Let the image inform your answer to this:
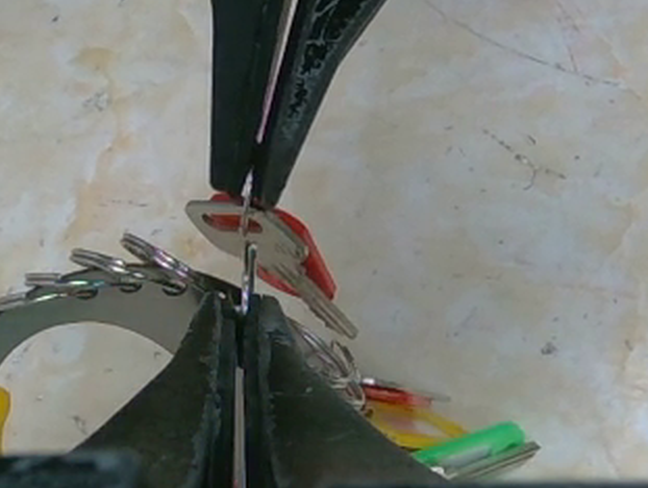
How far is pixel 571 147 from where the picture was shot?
0.276 m

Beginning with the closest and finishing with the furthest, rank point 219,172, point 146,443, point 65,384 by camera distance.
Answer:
point 146,443
point 219,172
point 65,384

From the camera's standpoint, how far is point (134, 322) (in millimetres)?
152

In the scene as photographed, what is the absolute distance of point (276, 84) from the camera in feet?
0.429

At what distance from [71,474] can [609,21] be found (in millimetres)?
298

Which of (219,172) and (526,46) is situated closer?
(219,172)

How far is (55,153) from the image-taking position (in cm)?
32.5

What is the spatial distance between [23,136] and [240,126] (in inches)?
9.14

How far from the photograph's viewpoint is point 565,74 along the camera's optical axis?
290 mm

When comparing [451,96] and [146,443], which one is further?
[451,96]

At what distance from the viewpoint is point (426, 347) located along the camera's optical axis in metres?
0.254

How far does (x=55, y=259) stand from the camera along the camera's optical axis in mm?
300

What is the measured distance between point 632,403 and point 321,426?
168mm

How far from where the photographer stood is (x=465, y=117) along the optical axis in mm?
291

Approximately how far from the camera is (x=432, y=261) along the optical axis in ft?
0.877

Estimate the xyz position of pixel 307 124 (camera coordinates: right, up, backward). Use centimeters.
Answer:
(-0.3, 2.0, -13.3)

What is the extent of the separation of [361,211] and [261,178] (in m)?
0.141

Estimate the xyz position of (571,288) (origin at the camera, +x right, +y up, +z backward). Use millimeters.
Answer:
(74, -13, -254)

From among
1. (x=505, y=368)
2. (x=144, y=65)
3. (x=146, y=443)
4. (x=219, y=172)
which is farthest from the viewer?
(x=144, y=65)

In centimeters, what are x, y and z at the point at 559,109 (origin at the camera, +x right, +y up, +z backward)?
(7.9, 4.6, -28.4)

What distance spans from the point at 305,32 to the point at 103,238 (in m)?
0.201

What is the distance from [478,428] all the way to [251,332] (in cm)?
13.1

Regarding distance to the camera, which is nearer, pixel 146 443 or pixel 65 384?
pixel 146 443
